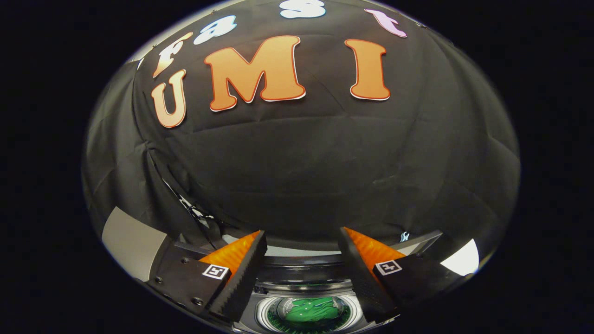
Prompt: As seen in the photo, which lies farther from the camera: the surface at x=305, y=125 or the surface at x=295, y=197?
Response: surface at x=295, y=197

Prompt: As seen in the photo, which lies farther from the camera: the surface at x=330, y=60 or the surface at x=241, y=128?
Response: surface at x=241, y=128

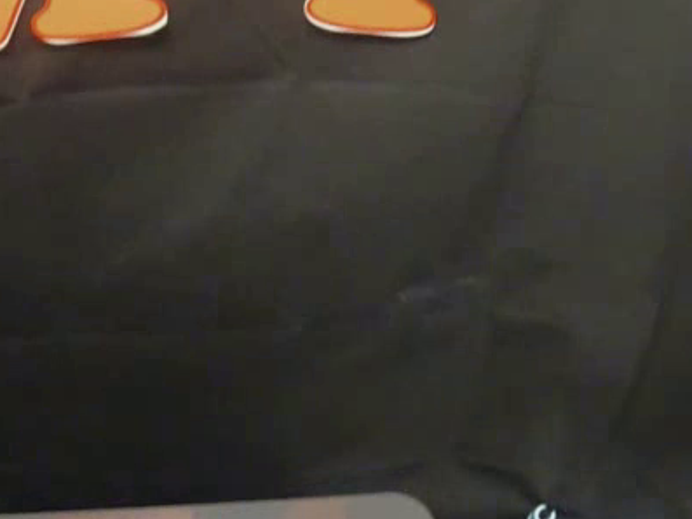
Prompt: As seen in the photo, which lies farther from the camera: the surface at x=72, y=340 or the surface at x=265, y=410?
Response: surface at x=265, y=410

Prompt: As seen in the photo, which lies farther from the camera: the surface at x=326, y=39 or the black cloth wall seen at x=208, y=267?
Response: black cloth wall seen at x=208, y=267

